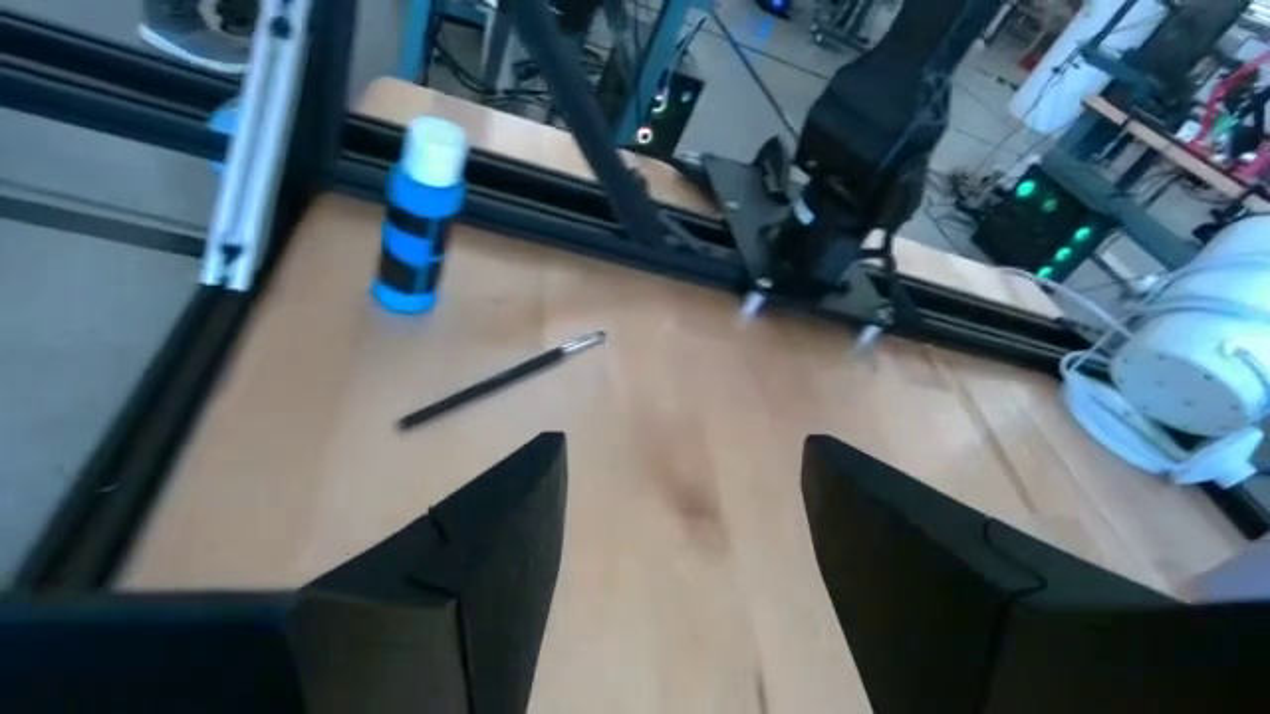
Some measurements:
How wide should I open the fingers to get around the blue bottle at pixel <425, 177>?
Answer: 3.0 cm.
